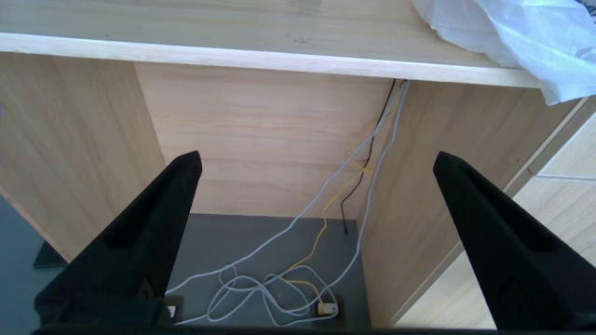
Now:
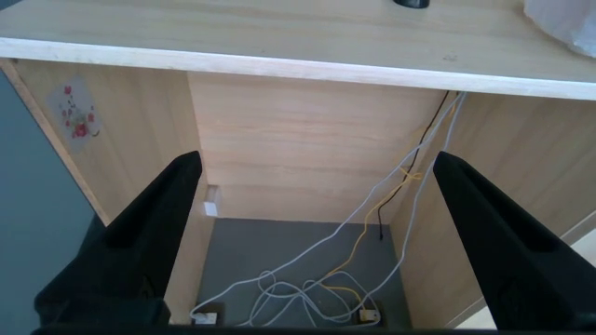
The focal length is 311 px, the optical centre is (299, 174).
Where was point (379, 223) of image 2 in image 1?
[342, 218]
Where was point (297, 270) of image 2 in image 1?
[259, 264]
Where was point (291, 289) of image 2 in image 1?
[251, 283]
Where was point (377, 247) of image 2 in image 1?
[341, 241]
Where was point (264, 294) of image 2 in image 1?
[224, 288]
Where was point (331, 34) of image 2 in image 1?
[183, 15]
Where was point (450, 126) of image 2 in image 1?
[397, 118]
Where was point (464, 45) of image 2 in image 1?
[322, 25]
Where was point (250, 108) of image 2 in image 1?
[199, 101]
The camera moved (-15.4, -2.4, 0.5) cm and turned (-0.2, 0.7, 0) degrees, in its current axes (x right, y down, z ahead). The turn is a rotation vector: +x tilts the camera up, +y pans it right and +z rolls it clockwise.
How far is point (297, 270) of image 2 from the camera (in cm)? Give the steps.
In image 1: (259, 264)
Lens distortion: small
With the camera's turn undone = (259, 264) rotated by (0.2, -0.7, 0) degrees = (255, 263)
Disparity in x = 255 − 297 = -42 px
Pixels from centre = 255 − 299 = -44 px
Depth = (focal length × move right − pixels from centre × move ahead) / disparity = (311 × (-15.4) − (-44) × 0.5) / (-42) = (-4789.4 − (-22)) / (-42) = -4767.4 / (-42) = 113.5 cm
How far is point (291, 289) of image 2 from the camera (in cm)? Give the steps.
In image 1: (251, 283)
Lens distortion: small
With the camera's turn undone = (251, 283) rotated by (0.2, -0.7, 0) degrees = (247, 282)
Disparity in x = 247 − 291 = -44 px
Pixels from centre = 247 − 299 = -52 px
Depth = (focal length × move right − pixels from centre × move ahead) / disparity = (311 × (-15.4) − (-52) × 0.5) / (-44) = (-4789.4 − (-26)) / (-44) = -4763.4 / (-44) = 108.3 cm
